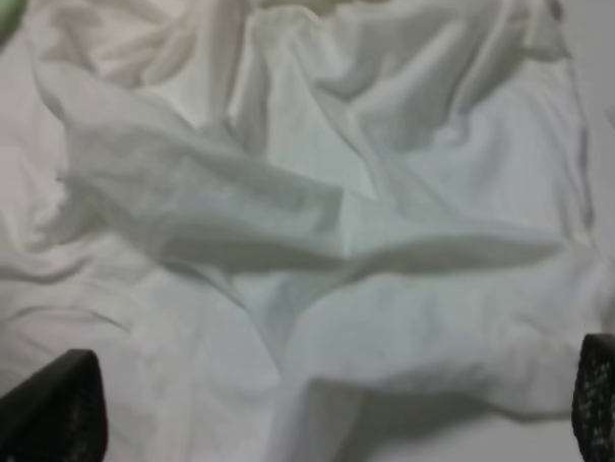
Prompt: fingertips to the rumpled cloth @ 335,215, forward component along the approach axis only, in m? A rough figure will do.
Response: 0.24

